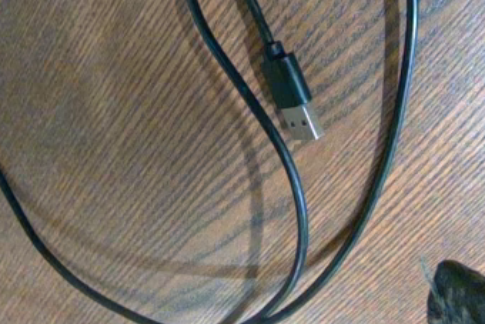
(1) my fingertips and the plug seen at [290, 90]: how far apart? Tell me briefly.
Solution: Approximately 3.1 inches.
